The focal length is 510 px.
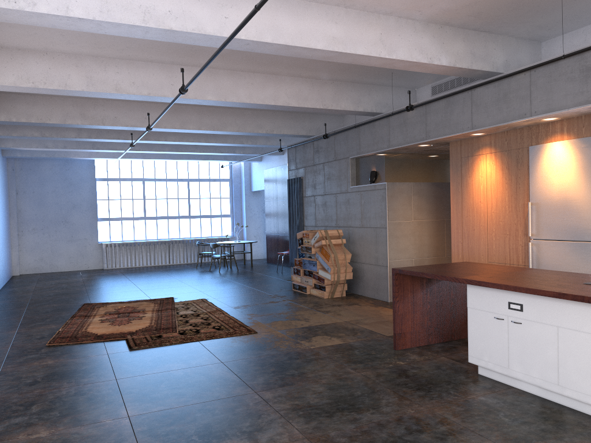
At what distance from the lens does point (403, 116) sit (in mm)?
8532

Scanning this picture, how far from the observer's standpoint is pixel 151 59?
296 inches

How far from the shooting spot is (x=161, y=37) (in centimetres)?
520

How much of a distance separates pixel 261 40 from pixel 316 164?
616 cm

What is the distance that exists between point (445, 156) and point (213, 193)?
35.2ft

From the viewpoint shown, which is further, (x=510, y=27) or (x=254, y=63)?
(x=254, y=63)

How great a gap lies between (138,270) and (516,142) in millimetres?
12394

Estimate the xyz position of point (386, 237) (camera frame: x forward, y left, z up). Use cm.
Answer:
(914, -124, -9)

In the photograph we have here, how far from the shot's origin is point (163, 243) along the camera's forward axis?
1753 cm

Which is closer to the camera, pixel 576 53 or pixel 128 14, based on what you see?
pixel 128 14

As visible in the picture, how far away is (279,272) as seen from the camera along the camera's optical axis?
47.0 ft

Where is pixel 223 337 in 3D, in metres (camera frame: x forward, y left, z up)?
(6.86, 1.26, -1.40)

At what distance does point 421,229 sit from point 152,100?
5.14 metres

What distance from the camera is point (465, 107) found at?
723 cm

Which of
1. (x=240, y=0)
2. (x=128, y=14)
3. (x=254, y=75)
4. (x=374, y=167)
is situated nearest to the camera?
(x=128, y=14)

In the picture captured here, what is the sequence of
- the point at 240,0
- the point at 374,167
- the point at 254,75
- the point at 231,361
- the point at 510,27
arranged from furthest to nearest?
the point at 374,167, the point at 254,75, the point at 510,27, the point at 231,361, the point at 240,0

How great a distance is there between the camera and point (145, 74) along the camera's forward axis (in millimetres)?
7651

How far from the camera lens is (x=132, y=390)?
484cm

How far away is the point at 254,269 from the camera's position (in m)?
15.3

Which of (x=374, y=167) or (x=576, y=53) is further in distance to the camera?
(x=374, y=167)

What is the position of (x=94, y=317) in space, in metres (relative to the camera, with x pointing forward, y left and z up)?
(8.37, 3.64, -1.39)

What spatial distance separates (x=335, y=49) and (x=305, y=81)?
3084 millimetres

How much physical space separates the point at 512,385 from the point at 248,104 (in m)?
5.98
